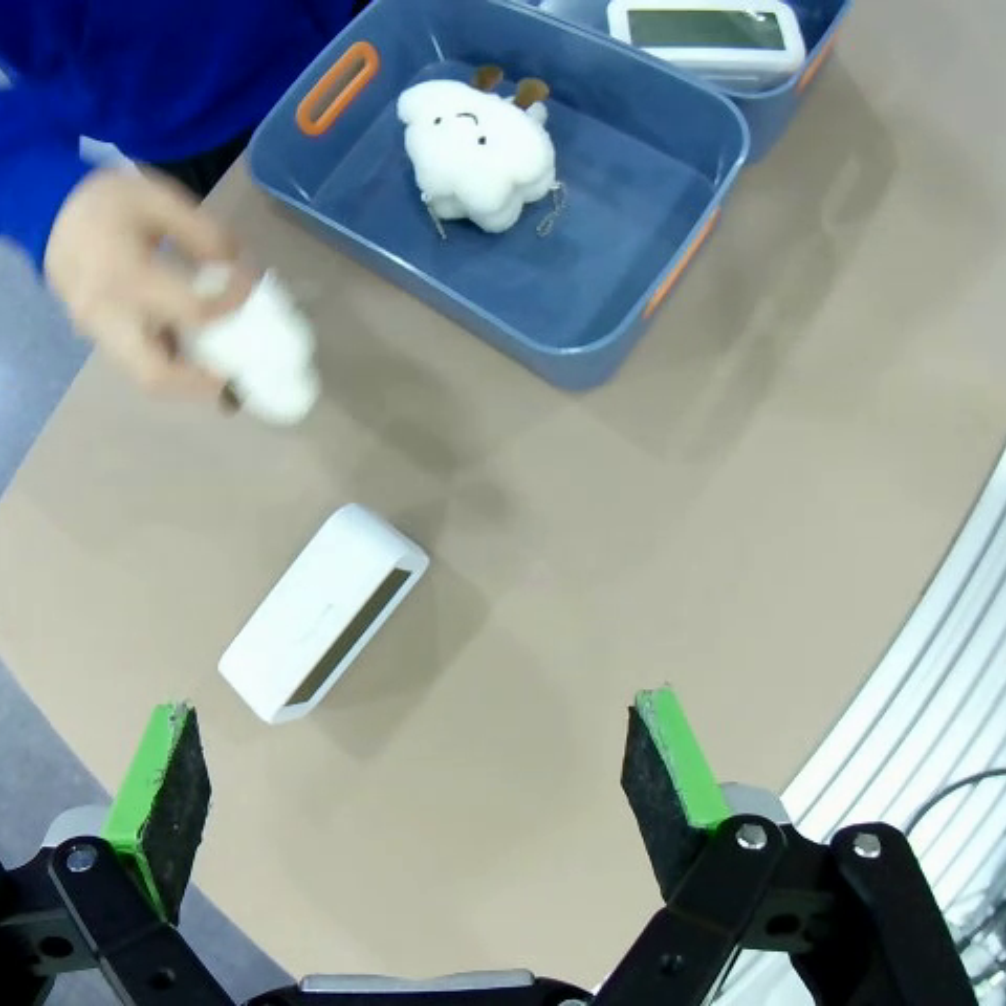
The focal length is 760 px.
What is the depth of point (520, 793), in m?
0.449
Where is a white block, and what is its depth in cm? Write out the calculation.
Pixel: (319, 640)
Edge pixels: (247, 706), (391, 526)
Apparent size = √((391 - 247)² + (706 - 526)²) = 231 px
Real size ≈ 13.6 cm
Depth = focal length · real size / apparent size = 760 · 13.6 / 231 = 44.7 cm
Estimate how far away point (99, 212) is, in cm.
34.5
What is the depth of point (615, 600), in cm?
45.0
